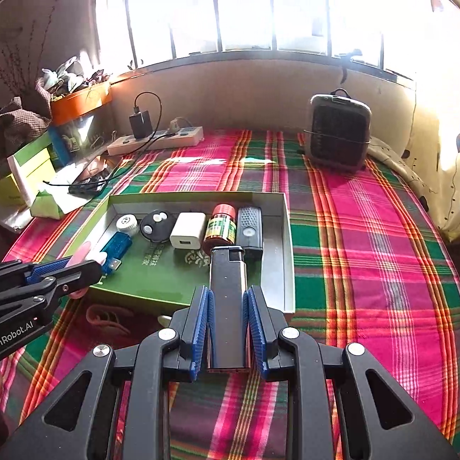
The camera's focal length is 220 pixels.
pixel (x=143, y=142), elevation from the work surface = 0.020 m
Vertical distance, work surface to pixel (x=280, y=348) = 0.093 m
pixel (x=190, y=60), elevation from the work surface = 0.202 m
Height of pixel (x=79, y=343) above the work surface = 0.000 m
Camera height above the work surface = 0.176 m
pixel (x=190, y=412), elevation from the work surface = 0.000 m
